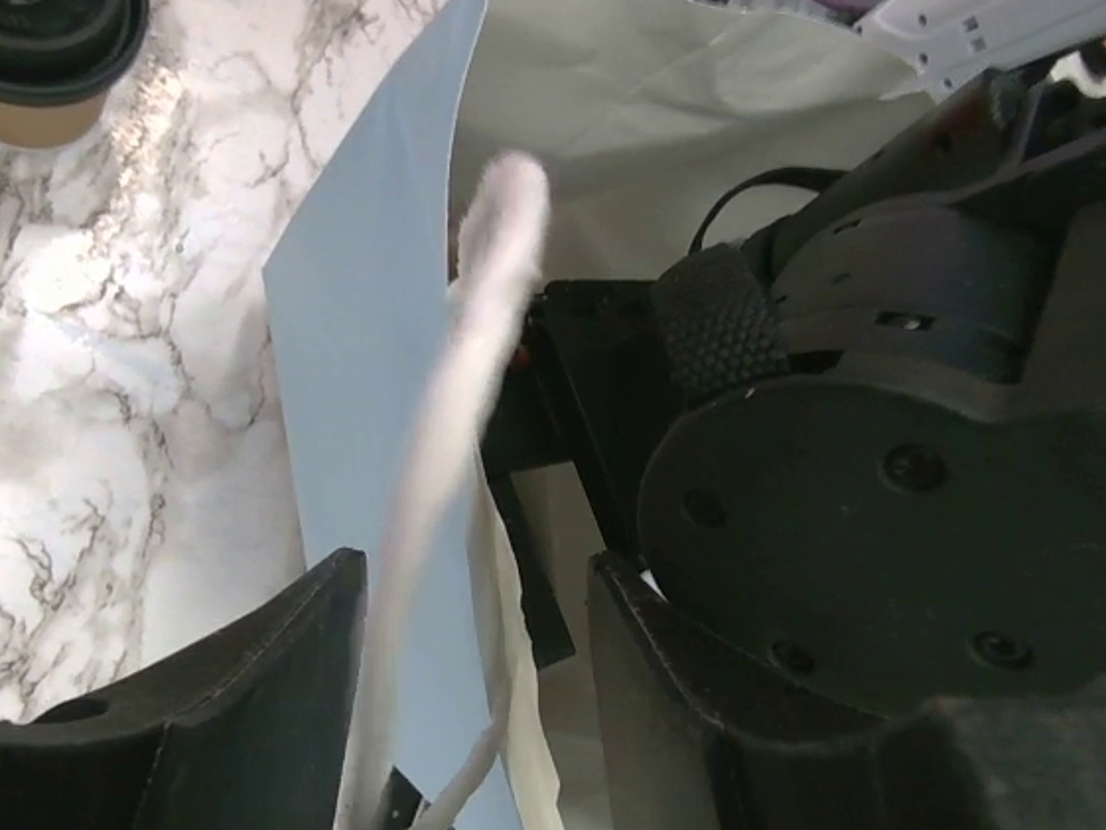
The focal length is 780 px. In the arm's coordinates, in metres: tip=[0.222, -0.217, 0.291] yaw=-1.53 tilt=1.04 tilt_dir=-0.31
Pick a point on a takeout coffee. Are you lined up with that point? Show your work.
Takeout coffee: at (14, 40)
Going straight down, the gripper lands at: (225, 544)
Offset right in the image: about -0.091 m
Offset up in the image: about 0.173 m
Image right, in the arm's axes = (cos(yaw), sin(yaw)) = (cos(-1.53), sin(-1.53)) = (0.041, -0.999)
Image up, in the arm's axes = (-sin(yaw), cos(yaw)) = (0.999, 0.041)
Move = offset right * image right + offset up * image up = -0.091 * (0.041, -0.999) + 0.173 * (0.999, 0.041) = (0.169, 0.098) m
Target = tip + move = (0.222, -0.217) + (0.169, 0.098) = (0.391, -0.119) m
Distance to move = sqrt(0.169^2 + 0.098^2) = 0.195 m
Lined up (within 0.02 m)? 0.195 >= 0.02, so no
